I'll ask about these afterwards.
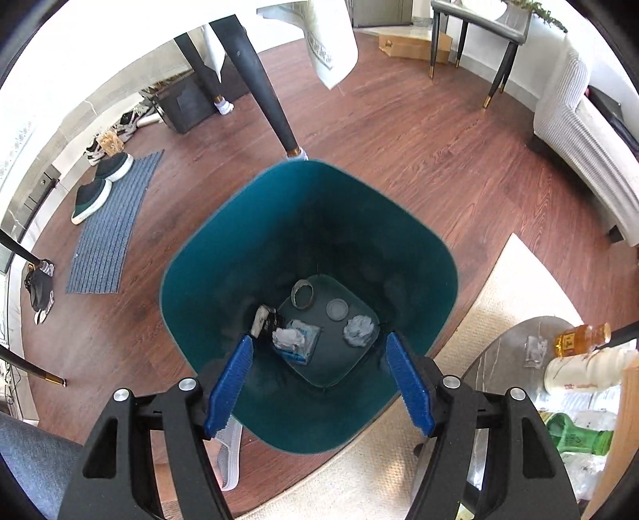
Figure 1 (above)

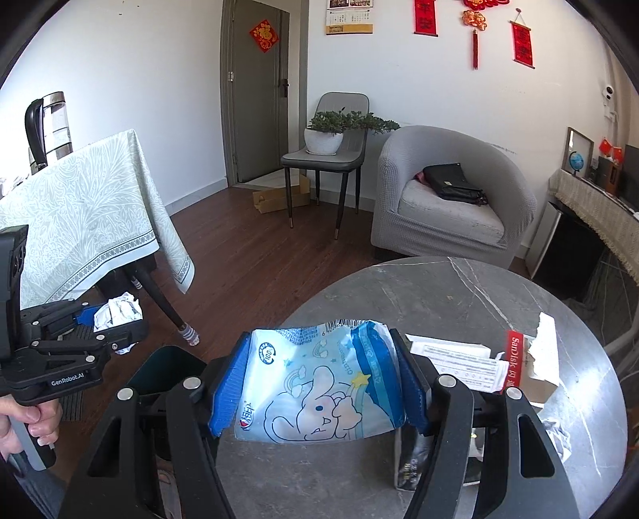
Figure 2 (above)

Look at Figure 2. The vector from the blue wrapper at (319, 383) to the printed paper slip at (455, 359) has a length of 9.7 cm.
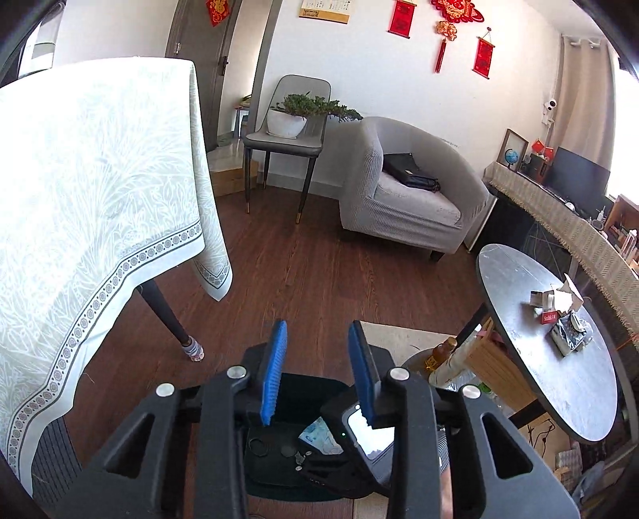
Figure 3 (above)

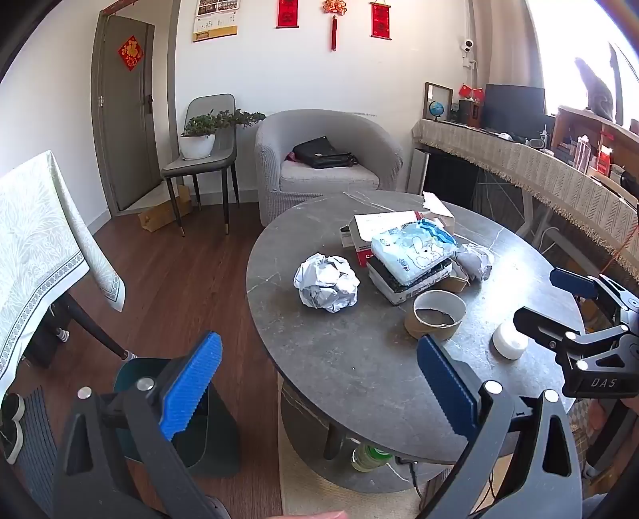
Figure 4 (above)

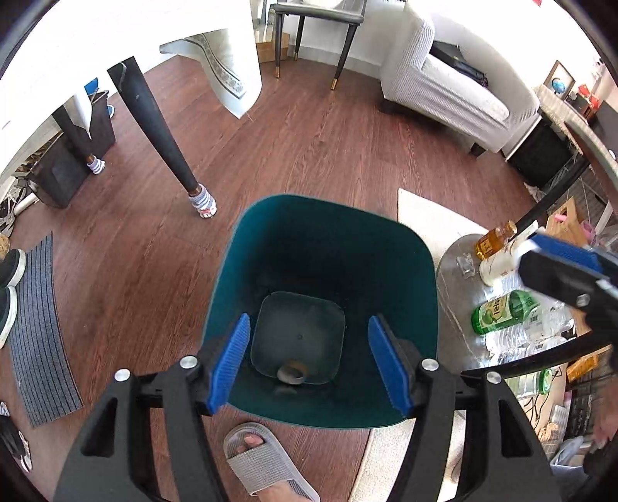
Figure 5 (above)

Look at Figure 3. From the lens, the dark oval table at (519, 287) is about 31.5 cm away.
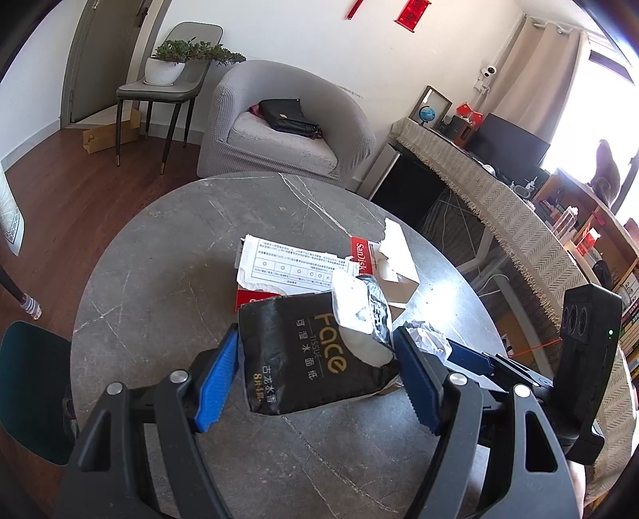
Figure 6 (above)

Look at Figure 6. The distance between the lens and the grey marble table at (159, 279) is 14.7 cm.
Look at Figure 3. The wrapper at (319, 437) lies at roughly 25.9 cm from the camera.
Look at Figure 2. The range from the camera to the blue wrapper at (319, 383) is 9.8 cm.
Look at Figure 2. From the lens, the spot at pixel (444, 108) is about 107.0 cm away.
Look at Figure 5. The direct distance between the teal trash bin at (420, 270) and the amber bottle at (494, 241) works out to 32.8 cm.
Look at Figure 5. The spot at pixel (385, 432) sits 38.7 cm from the camera.
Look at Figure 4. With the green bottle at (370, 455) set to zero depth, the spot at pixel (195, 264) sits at 82.7 cm.
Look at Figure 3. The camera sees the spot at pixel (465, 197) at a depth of 107.5 cm.
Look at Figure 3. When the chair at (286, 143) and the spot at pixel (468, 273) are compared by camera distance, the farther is the spot at pixel (468, 273).
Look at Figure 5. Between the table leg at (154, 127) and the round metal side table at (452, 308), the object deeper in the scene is the round metal side table.
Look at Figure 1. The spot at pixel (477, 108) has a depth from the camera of 71.3 cm.
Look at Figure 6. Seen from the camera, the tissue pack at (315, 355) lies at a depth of 10.1 cm.
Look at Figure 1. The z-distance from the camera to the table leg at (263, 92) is 35.0 cm.
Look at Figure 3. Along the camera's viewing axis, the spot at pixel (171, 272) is 87.8 cm out.
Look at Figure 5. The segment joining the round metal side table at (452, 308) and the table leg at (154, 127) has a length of 62.4 cm.
